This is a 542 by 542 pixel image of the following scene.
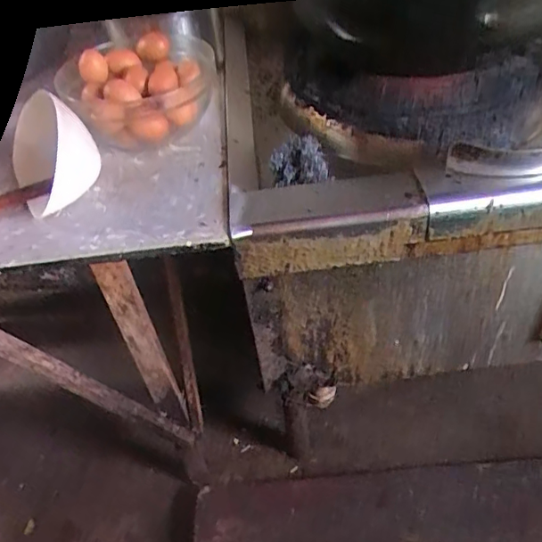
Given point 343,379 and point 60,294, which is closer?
point 343,379

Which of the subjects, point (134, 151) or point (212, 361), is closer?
point (134, 151)

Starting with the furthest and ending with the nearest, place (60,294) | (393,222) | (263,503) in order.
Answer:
(60,294), (263,503), (393,222)

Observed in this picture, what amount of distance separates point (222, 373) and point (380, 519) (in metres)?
0.530

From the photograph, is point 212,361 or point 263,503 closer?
point 263,503

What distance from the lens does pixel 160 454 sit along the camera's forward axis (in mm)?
1251

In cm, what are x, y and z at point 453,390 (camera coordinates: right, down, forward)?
(44.4, 29.2, 129.9)

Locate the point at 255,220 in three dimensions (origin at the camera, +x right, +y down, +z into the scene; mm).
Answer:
(-19, -61, 651)

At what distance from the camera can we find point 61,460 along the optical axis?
1.261 metres

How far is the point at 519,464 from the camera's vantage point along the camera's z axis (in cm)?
112.8

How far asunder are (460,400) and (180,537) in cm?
71.6

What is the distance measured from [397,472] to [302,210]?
726mm

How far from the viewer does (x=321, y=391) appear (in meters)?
1.024

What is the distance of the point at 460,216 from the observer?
0.648 m

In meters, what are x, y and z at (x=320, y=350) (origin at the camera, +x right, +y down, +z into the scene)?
(0.079, 0.127, 0.850)

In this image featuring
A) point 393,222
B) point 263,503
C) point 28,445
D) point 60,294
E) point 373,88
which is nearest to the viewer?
point 393,222

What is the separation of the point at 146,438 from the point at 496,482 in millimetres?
786

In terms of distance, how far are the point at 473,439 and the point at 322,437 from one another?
362 mm

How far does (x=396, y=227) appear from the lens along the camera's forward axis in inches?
25.22

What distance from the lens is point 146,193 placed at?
2.358ft

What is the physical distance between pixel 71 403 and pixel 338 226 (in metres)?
1.003

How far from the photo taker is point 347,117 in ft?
2.715

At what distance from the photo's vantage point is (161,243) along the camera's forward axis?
0.638 meters
